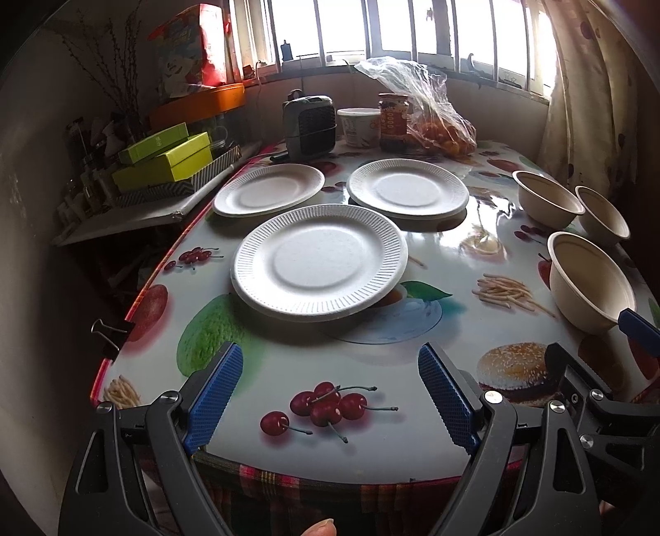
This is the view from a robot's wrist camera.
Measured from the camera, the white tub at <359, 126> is 496 millimeters away.
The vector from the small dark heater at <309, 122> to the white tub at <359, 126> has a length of 135 millimeters.
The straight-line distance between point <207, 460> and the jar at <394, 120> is 597 millimeters.
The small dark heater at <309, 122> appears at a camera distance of 422 millimeters.
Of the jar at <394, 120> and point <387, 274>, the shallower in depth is point <387, 274>.
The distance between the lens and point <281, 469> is 121 millimeters.
